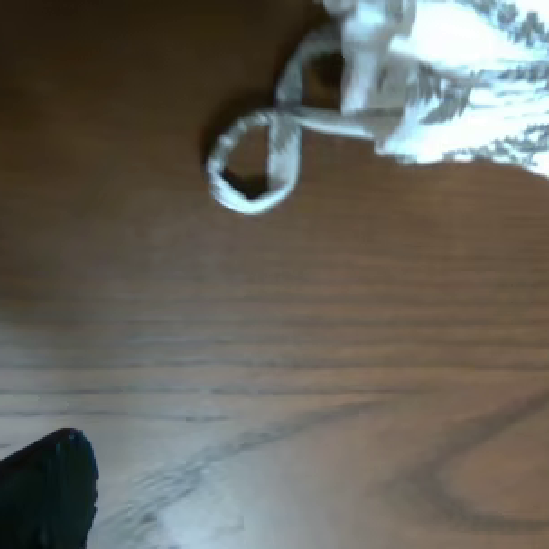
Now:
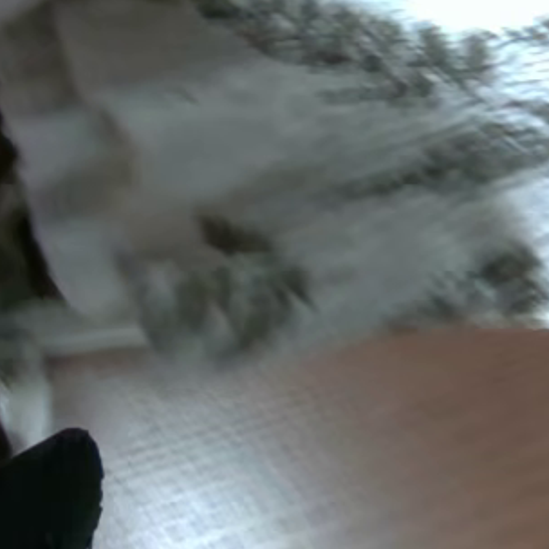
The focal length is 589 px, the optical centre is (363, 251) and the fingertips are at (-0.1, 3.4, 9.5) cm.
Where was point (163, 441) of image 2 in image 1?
[347, 215]
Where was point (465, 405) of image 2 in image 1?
[508, 266]
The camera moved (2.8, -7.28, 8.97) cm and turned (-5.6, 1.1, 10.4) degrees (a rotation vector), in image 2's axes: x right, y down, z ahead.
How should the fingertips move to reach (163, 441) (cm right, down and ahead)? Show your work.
Match in image 1: (347, 215)
Lens distortion: small
Corrected for the turn = (347, 215) rotated by (5.6, -1.1, -10.4) degrees = (324, 162)
Shift in y = 162 - 441 = -279 px
Pixels from centre = 162 - 251 = -89 px
Depth = (focal length · move down - pixels from centre · move ahead) / shift = (589 · (-7.28) - (-89) · 8.97) / (-279) = (-4287.92 - (-798.33)) / (-279) = -3489.59 / (-279) = 12.5 cm
Right of the camera = (x - centre x) · depth / focal length = (163 - 363) · 12.5 / 589 = -4.2 cm
Down from the camera = (y - centre y) · depth / focal length = (441 - 251) · 12.5 / 589 = 4.0 cm
Offset = (right, down, depth) - fingertips = (-4.2, 4.0, 12.5) - (-0.1, 3.4, 9.5) = (-4.1, 0.6, 3.0) cm
Is that point where the fingertips would close? no
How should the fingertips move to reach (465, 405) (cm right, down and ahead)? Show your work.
Match in image 1: (508, 266)
Lens distortion: small
Corrected for the turn = (508, 266) rotated by (5.6, -1.1, -10.4) degrees = (492, 183)
Shift in y = 183 - 405 = -222 px
Pixels from centre = 183 - 251 = -68 px
Depth = (focal length · move down - pixels from centre · move ahead) / shift = (589 · (-7.28) - (-68) · 8.97) / (-222) = (-4287.92 - (-609.96)) / (-222) = -3677.96 / (-222) = 16.6 cm
Right of the camera = (x - centre x) · depth / focal length = (465 - 363) · 16.6 / 589 = 2.9 cm
Down from the camera = (y - centre y) · depth / focal length = (405 - 251) · 16.6 / 589 = 4.3 cm
Offset = (right, down, depth) - fingertips = (2.9, 4.3, 16.6) - (-0.1, 3.4, 9.5) = (3.0, 0.9, 7.1) cm
Is that point where the fingertips would close? no
